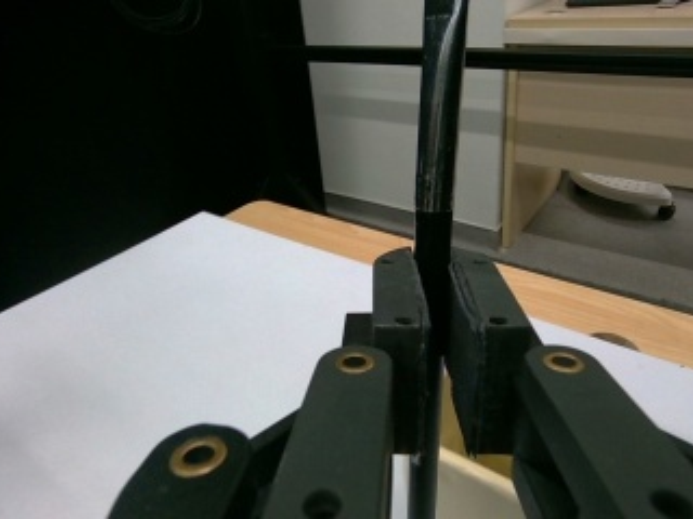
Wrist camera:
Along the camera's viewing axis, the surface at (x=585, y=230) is 1.67 m out.
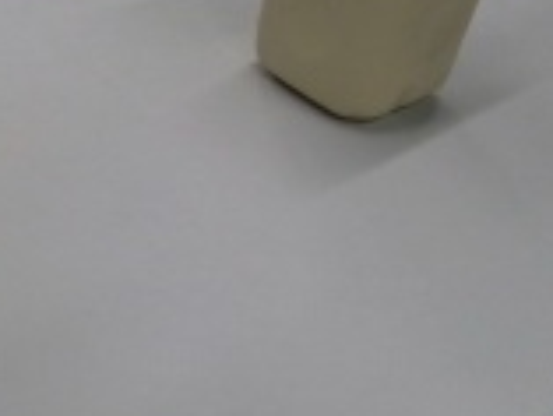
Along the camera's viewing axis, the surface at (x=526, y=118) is 0.41 m out.
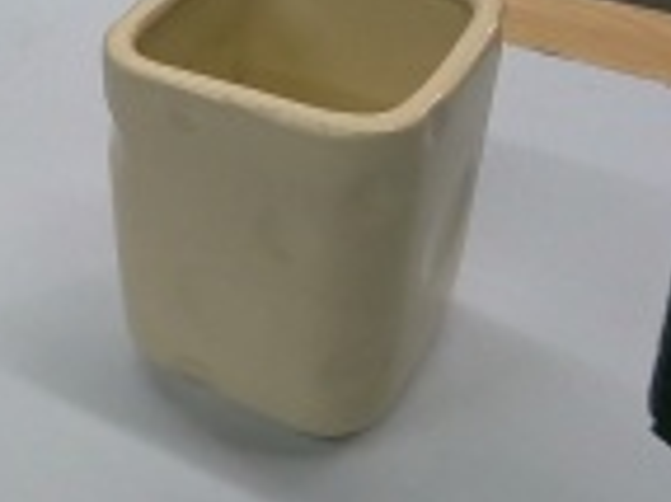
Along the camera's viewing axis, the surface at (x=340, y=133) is 0.21 m out.
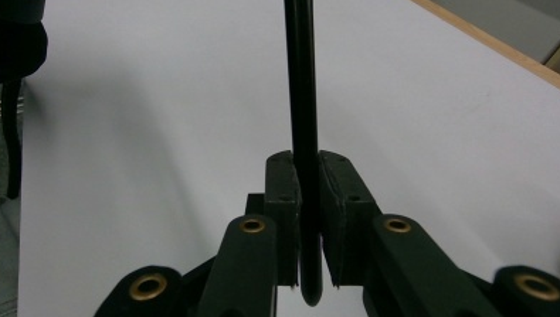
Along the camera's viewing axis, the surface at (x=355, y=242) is 0.07 m out.
